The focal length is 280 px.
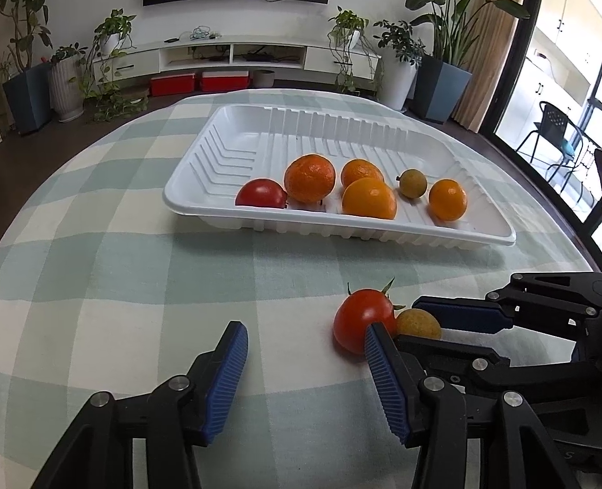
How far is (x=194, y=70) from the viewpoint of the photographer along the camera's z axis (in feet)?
5.523

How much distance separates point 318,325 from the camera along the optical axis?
0.153 m

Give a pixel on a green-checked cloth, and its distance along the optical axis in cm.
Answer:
[86,247], 15.8 cm

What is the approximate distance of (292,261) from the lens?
18.2 centimetres

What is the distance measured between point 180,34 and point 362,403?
2.348 meters

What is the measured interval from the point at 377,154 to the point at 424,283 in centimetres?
18.5

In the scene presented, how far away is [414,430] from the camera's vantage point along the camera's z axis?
0.059 meters

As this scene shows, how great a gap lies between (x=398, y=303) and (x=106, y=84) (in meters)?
2.168

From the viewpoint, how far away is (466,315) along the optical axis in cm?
13.4

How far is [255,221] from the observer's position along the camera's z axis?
7.00 inches

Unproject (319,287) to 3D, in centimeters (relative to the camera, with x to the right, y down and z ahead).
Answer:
(1.1, 2.6, 17.1)

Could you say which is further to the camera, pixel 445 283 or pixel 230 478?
pixel 445 283

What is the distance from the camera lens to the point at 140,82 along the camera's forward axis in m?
1.657

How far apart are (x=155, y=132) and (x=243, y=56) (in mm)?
1915

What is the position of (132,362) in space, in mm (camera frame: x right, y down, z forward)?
(-88, 60, 118)

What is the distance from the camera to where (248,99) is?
389 millimetres

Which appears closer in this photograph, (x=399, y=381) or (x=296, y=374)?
(x=399, y=381)

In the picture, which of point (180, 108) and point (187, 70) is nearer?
point (180, 108)
